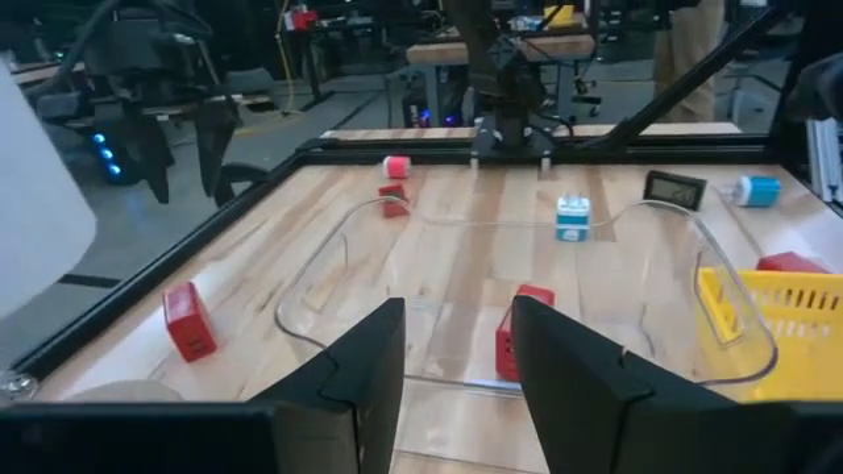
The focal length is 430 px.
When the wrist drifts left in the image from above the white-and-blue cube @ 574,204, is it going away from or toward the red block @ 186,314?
toward
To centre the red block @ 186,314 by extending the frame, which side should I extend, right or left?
left
